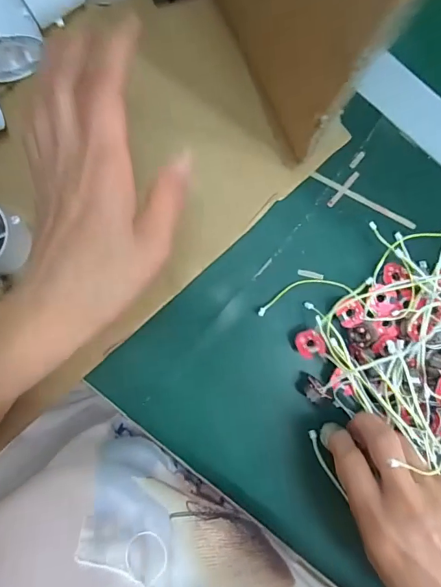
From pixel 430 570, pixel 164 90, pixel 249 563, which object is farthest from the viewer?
pixel 164 90

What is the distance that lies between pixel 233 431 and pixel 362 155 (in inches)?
9.00

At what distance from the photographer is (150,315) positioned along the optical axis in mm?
284

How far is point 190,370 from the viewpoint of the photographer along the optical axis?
0.970 feet

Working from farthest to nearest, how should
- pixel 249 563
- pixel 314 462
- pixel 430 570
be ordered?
1. pixel 314 462
2. pixel 430 570
3. pixel 249 563

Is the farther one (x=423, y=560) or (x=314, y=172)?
(x=314, y=172)

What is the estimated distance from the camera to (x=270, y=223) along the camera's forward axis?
29.6cm

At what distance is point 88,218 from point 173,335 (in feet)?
0.445

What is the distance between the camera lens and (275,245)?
0.299m

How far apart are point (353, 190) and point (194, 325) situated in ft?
0.507

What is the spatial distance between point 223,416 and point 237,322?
0.071 m

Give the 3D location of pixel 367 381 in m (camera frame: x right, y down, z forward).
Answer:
(0.101, 0.061, 0.284)

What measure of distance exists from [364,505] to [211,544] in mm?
99

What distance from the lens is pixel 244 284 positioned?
0.296 metres

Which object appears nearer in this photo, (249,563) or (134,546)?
(134,546)

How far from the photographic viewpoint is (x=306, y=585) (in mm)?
212

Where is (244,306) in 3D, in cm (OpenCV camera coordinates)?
(1.7, 0.9, 29.6)

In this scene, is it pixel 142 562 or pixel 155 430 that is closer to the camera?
pixel 142 562

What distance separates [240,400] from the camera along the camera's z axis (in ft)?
0.995

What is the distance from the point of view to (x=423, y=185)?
308 millimetres

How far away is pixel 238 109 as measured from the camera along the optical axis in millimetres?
287

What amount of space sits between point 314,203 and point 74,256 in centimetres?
18.9

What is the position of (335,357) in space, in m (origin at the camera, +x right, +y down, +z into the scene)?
(0.079, 0.044, 0.282)
